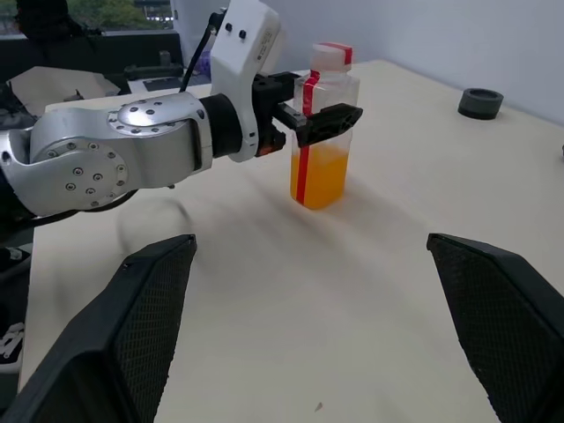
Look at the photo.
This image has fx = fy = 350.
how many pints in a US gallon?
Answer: 8 pints
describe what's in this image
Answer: A silver and white robot arm is gripping a clear bottle with orange liquid and red tape on a pale tabletop, with two dark gripper fingers in the foreground and a black ring-shaped object further back.
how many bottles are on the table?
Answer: One
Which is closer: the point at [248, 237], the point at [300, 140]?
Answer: the point at [300, 140]
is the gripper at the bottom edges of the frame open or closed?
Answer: Open
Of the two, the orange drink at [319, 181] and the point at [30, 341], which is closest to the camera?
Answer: the point at [30, 341]
